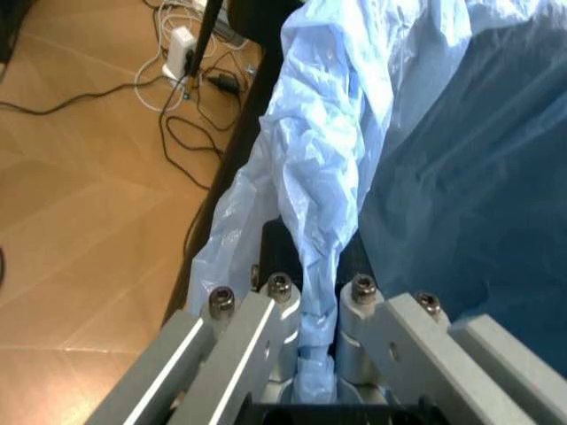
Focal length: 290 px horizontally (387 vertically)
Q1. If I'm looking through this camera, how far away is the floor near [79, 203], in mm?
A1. 828 millimetres

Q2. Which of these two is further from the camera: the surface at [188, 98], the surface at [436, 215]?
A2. the surface at [188, 98]

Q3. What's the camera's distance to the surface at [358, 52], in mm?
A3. 89 millimetres

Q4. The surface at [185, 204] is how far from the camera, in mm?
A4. 972 millimetres

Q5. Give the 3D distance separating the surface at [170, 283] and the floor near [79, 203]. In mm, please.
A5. 315 millimetres

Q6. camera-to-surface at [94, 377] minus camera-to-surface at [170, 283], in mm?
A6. -166 millimetres

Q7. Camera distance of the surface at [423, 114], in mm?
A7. 141 millimetres

